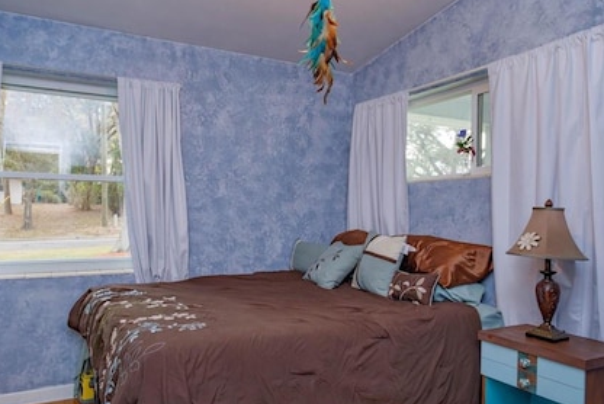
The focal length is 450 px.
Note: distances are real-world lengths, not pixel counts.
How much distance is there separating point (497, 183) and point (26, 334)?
311cm

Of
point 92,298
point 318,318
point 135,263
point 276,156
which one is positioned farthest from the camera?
point 276,156

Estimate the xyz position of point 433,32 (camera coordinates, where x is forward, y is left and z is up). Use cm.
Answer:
(343, -90, 117)

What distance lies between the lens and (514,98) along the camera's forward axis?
2802mm

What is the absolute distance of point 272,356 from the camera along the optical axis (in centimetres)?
185

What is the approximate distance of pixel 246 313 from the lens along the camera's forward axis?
2.18 metres

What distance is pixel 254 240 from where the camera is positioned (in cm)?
368

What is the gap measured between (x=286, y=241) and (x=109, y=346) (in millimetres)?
2102

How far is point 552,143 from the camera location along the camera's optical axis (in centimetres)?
258

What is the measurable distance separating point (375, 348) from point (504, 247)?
109 centimetres

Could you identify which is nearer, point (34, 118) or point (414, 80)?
point (34, 118)

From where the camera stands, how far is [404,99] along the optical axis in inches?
141

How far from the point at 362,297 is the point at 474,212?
0.94m

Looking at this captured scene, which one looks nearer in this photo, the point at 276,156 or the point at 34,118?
the point at 34,118

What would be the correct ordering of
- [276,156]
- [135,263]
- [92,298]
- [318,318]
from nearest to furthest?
[318,318]
[92,298]
[135,263]
[276,156]

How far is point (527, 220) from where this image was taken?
268cm

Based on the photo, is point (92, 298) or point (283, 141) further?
point (283, 141)

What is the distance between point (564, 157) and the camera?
252 cm

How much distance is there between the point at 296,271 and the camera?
366cm

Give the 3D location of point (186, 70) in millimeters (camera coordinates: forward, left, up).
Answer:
(3428, 880, 982)

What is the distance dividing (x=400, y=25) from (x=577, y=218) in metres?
1.84

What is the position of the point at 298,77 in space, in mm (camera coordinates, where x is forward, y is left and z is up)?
(3948, 49, 1034)

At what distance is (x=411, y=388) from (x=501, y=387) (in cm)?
54
